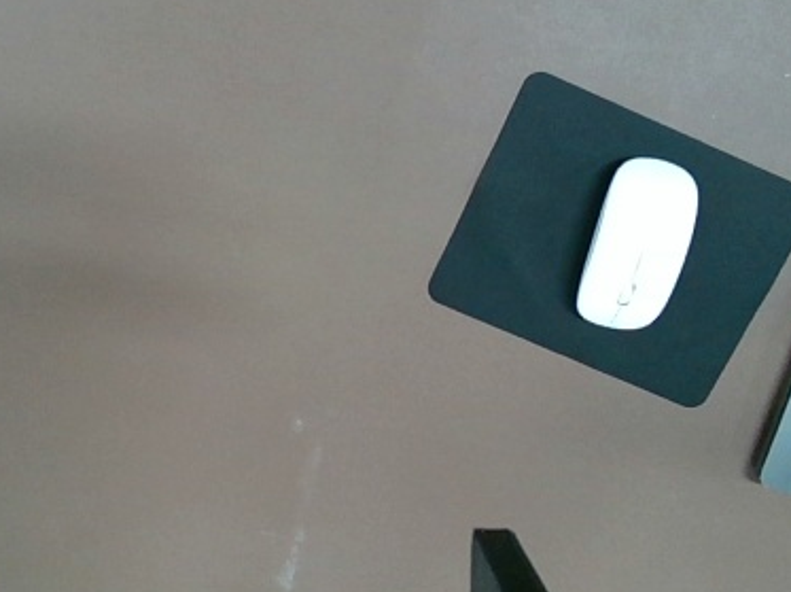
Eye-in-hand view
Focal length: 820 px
How far does the hand need to go straight ahead to be even with the mouse in inches? Just the number.
14
gripper to the mouse: go left or go right?
right
